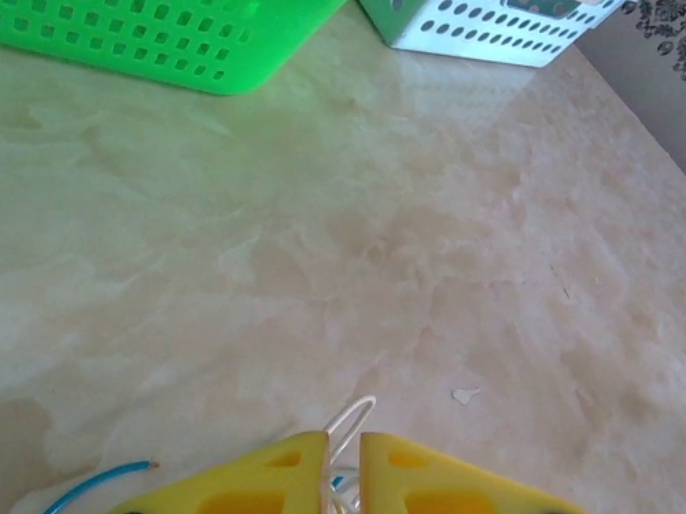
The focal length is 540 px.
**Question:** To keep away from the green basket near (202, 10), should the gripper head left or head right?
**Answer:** Right

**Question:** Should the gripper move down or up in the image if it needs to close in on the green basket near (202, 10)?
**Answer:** Up

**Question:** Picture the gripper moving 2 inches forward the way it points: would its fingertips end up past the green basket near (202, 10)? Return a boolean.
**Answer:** False

